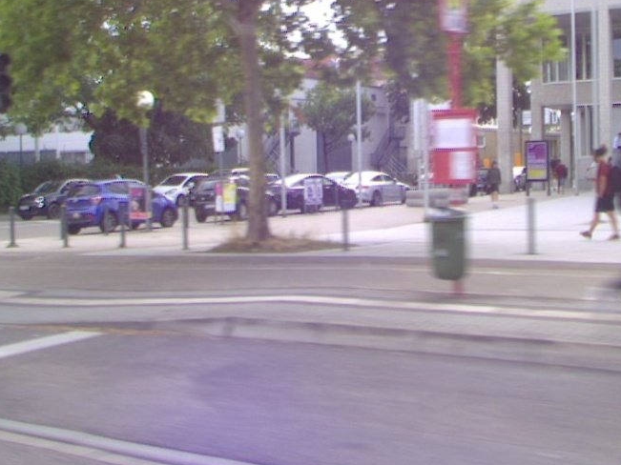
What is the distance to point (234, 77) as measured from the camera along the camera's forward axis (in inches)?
768

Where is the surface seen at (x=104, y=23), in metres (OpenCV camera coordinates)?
(-4.25, -4.18, 19.29)

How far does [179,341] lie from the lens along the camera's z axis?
8913 millimetres

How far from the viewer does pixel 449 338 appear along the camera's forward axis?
7.82m

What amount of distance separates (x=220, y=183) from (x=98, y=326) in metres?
19.5

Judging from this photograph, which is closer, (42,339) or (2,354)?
(2,354)

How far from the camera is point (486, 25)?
15.2 meters

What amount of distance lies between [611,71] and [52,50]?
36.7 m

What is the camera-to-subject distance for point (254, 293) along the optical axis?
10720 mm

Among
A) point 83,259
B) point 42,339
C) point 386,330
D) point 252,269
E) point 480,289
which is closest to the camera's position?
point 386,330

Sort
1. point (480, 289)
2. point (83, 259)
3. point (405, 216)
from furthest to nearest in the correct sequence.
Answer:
point (405, 216) > point (83, 259) > point (480, 289)

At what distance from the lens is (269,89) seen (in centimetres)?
1951

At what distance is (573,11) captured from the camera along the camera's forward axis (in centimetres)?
4260

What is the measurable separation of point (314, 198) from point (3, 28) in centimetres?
1647

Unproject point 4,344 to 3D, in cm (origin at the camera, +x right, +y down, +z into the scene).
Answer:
(-296, 104, 922)

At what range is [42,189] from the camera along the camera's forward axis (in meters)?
42.6

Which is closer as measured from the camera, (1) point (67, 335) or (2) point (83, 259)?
(1) point (67, 335)

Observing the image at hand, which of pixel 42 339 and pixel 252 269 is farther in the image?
pixel 252 269

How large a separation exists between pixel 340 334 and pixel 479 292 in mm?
2308

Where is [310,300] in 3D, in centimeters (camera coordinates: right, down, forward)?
(0, 68, 975)

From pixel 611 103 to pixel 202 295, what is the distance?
133ft

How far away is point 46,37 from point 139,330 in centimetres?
912

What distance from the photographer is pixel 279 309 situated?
9.33m
